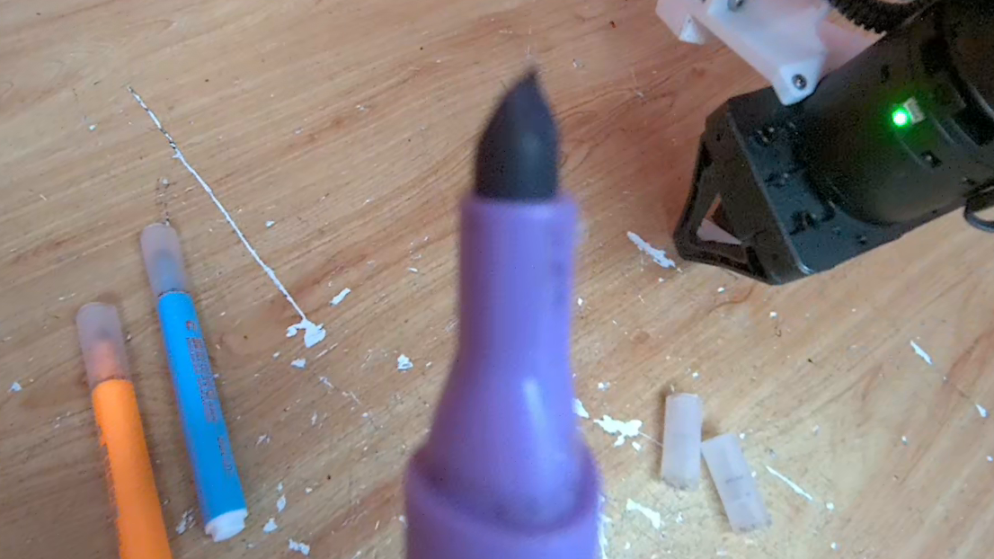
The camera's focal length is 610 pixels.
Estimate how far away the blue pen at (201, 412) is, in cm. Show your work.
True size ≈ 13.5 cm
Edges: (159, 225), (229, 536)
Size in the image = √((229 - 159)² + (536 - 225)²) = 319 px
Distance from the camera = focal length × true size / size in the image = 610 × 13.5 / 319 = 25.8 cm
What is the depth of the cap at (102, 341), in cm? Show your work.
True size ≈ 3.3 cm
Edges: (94, 303), (110, 380)
Size in the image = √((110 - 94)² + (380 - 303)²) = 79 px
Distance from the camera = focal length × true size / size in the image = 610 × 3.3 / 79 = 25.5 cm
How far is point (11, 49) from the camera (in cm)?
33.9
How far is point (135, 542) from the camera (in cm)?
21.7
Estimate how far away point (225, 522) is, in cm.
22.4
